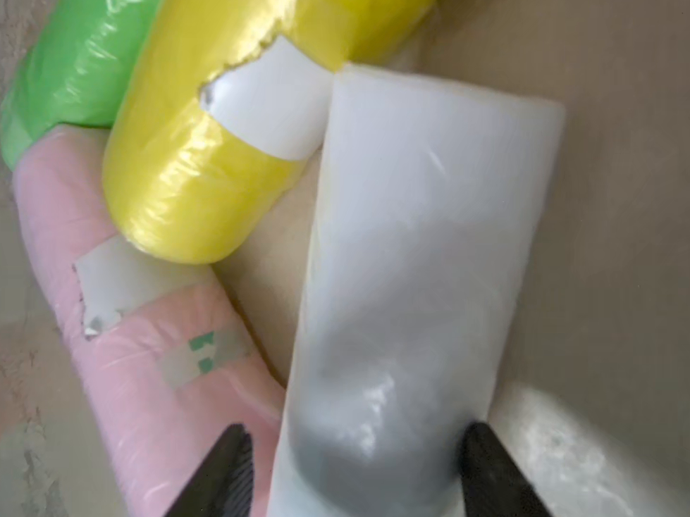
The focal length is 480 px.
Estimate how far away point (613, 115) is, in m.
0.095
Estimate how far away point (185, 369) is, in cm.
13.6
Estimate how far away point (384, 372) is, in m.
0.087
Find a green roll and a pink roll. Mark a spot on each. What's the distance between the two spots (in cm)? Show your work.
Green roll: pixel (73, 73), depth ≈ 15.5 cm
Pink roll: pixel (172, 370), depth ≈ 13.5 cm
Difference across the image ≈ 9.2 cm
Depth difference = 15.5 - 13.5 = 2.0 cm
Straight-line distance = sqrt(difference across the image^2 + depth difference^2) = sqrt(9.2^2 + 2.0^2) = 9.4 cm
